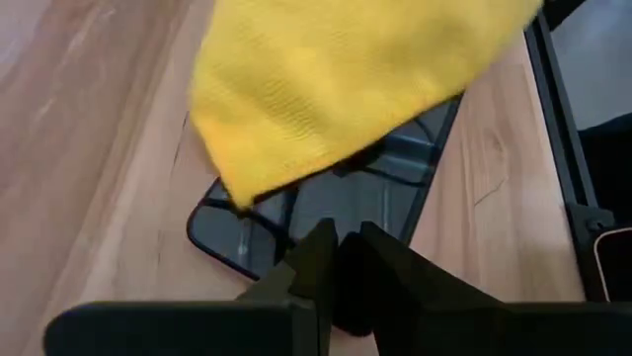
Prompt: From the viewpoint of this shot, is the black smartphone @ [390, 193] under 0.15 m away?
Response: Yes.

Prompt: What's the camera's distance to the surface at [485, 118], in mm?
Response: Approx. 141 mm.

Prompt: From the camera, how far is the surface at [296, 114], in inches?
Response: Approx. 4.4 in.

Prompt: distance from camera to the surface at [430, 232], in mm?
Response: Approx. 115 mm.

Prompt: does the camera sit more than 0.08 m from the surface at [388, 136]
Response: Yes.

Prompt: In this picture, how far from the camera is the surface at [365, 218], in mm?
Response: Approx. 111 mm.

